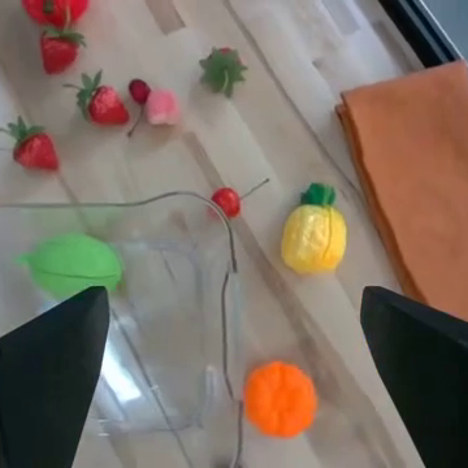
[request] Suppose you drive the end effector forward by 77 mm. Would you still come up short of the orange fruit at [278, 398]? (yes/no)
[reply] Yes
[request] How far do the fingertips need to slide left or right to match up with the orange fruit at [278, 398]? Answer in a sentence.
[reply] The TCP must translate sideways to align with the orange fruit at [278, 398], by 38 mm to the right.
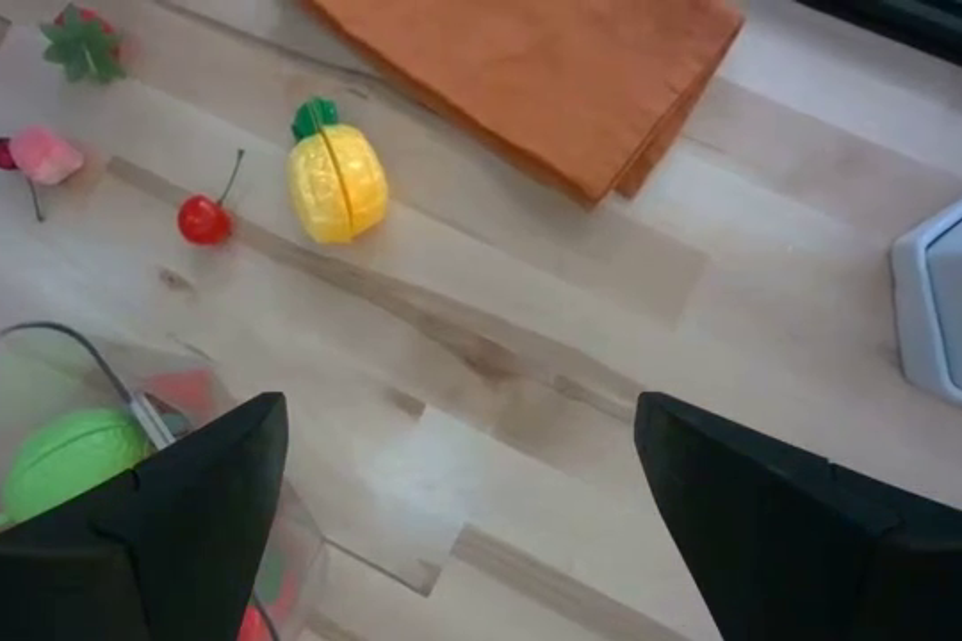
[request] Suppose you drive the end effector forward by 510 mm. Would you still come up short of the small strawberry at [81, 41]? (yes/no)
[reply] No
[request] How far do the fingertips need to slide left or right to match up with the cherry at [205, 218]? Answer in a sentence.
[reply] The TCP must translate sideways to align with the cherry at [205, 218], by 125 mm to the left.
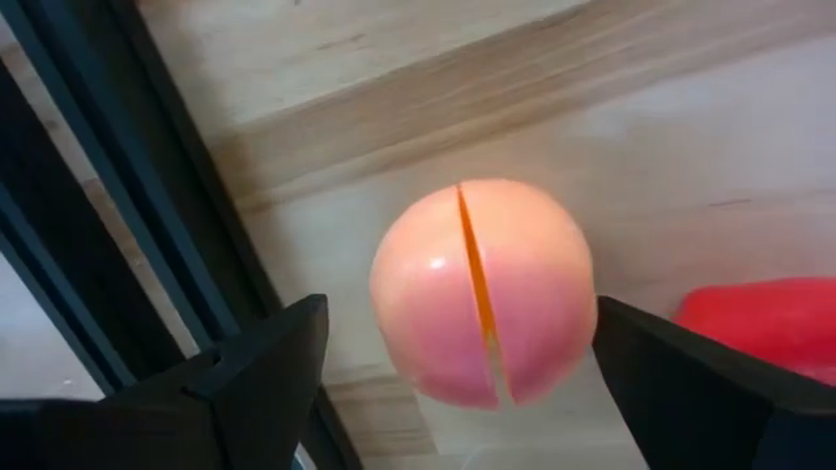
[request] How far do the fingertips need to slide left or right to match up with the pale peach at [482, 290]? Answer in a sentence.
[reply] The TCP must translate sideways to align with the pale peach at [482, 290], by 2 mm to the right.
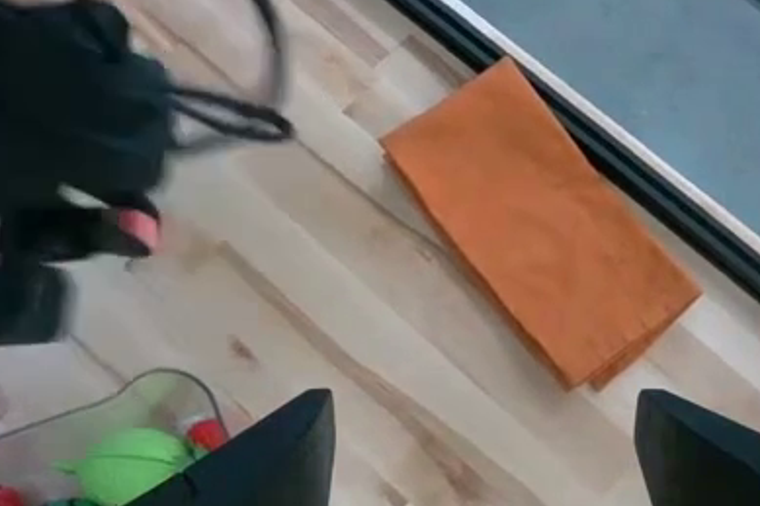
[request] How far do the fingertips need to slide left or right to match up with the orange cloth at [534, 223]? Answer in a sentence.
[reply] The TCP must translate sideways to align with the orange cloth at [534, 223], by 53 mm to the right.
